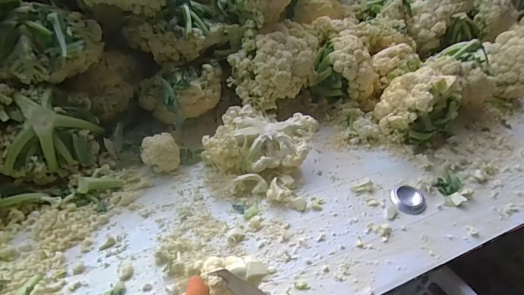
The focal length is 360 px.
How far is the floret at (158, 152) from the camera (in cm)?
64.9
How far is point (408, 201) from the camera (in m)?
0.67
